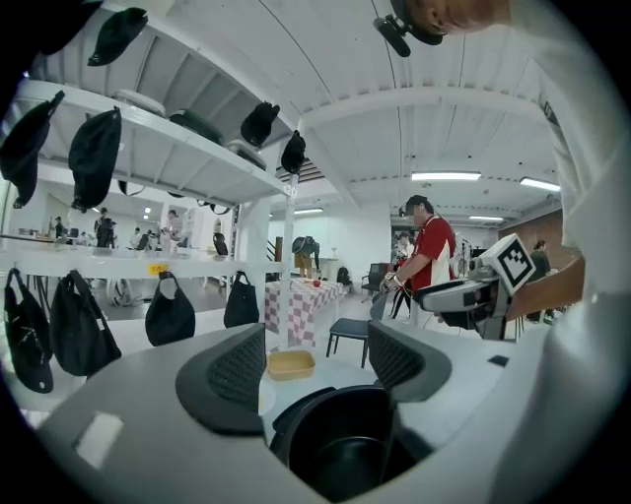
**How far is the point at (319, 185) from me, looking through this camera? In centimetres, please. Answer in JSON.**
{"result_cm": 380.7}

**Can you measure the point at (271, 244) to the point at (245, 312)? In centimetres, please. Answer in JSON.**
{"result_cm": 413.1}

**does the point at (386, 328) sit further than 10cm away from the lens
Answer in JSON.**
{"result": false}

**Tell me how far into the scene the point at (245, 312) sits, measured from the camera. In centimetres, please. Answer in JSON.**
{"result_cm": 50.1}

